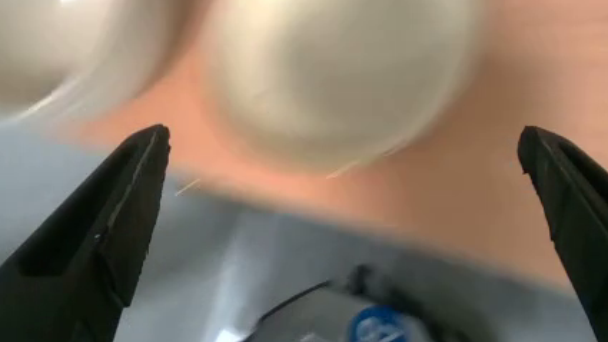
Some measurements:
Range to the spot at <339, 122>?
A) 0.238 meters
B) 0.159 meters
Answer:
A
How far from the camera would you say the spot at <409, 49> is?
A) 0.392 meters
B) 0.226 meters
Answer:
B
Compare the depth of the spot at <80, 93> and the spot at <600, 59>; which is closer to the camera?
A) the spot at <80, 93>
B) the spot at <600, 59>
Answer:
B
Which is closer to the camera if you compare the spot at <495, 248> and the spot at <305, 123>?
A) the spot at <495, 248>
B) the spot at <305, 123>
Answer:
A
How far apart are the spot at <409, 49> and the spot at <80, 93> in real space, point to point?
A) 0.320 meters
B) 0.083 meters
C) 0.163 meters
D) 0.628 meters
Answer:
C
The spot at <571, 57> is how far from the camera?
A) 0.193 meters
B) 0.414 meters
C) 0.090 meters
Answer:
A
